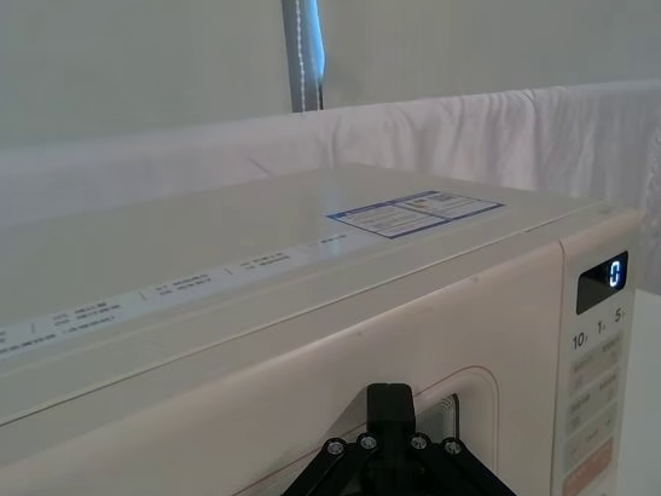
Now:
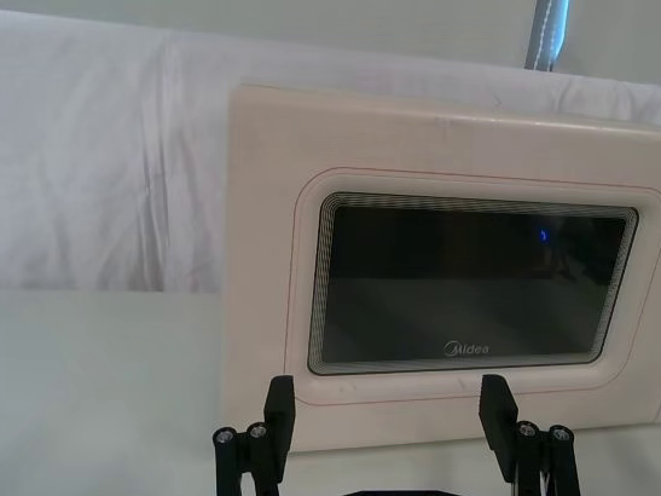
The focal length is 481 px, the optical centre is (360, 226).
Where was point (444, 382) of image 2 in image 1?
out of view
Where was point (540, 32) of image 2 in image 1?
[297, 52]
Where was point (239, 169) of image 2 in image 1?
out of view
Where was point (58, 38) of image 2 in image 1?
out of view
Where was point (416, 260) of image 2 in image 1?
out of view
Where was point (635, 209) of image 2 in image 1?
[450, 400]
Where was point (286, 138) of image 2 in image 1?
out of view
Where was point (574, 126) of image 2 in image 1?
[313, 353]
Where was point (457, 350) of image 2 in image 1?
out of view
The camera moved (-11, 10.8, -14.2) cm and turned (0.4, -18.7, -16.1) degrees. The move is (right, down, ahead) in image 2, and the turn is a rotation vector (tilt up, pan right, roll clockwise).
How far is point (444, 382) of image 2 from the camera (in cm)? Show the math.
In image 1: out of view, so can't triangulate
Depth ≈ 34.0 cm
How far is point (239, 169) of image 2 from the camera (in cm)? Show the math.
In image 1: out of view, so can't triangulate
Depth ≈ 25.8 cm
